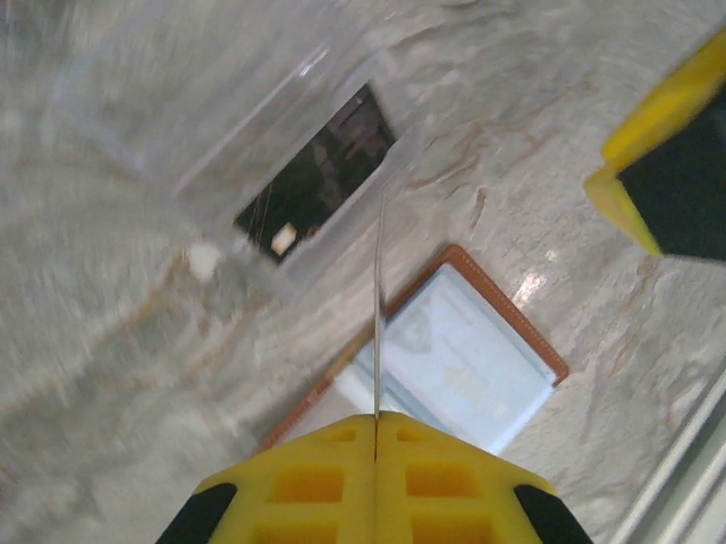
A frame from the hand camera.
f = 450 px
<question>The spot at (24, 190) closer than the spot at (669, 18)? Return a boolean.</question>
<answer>true</answer>
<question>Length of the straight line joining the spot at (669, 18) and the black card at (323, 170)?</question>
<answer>24.2 cm</answer>
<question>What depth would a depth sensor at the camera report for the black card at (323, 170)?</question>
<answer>23.2 cm</answer>
